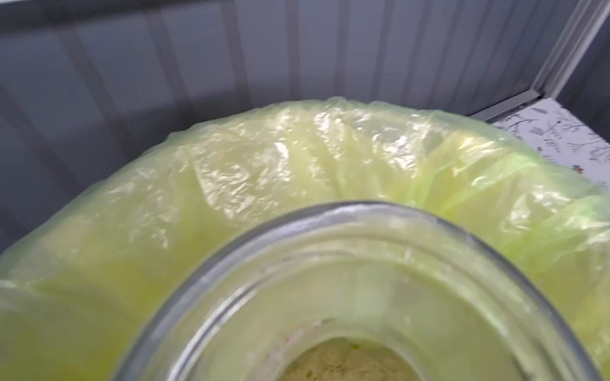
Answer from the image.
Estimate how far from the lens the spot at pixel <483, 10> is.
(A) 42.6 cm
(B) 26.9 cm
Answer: A
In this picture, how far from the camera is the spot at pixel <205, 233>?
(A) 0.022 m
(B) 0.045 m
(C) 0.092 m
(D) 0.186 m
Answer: D
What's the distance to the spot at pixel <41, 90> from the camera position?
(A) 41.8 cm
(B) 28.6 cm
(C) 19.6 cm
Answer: B
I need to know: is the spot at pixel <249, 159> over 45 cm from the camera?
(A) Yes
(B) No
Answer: B
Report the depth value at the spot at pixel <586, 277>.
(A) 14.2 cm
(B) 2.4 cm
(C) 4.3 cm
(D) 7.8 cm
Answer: A
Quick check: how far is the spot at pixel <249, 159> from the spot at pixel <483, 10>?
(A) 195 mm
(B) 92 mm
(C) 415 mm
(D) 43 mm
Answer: C
